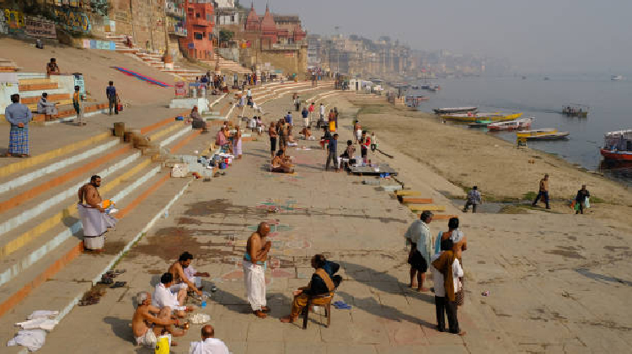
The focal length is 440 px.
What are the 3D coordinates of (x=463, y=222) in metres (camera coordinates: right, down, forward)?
(4.05, 1.23, 12.17)

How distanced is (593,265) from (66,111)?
15439mm

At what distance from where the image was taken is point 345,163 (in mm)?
16406

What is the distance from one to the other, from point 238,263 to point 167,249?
4.65ft

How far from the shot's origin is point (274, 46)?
244ft

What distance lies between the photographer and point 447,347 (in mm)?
5695

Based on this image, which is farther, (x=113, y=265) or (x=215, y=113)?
(x=215, y=113)

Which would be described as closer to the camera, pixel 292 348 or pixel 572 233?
pixel 292 348

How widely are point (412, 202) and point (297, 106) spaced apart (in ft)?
68.8

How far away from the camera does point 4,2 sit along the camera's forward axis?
2552cm

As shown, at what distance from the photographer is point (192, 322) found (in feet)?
19.6

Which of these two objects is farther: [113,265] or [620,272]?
[620,272]

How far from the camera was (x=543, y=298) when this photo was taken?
7.57 m

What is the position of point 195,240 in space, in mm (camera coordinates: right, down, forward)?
(-2350, 1245, 8695)

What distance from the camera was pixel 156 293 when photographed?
19.0 ft

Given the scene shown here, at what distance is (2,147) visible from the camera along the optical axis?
376 inches

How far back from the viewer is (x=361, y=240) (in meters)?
9.34

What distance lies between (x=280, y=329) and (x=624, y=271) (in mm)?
7694

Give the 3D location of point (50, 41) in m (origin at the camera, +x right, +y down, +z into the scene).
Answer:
(-16.28, -8.28, 27.22)

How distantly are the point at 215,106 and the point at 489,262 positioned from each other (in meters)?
19.1

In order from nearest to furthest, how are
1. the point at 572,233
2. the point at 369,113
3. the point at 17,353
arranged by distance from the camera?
1. the point at 17,353
2. the point at 572,233
3. the point at 369,113

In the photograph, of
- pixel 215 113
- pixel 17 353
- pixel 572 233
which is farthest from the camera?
pixel 215 113

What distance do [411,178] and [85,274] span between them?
549 inches
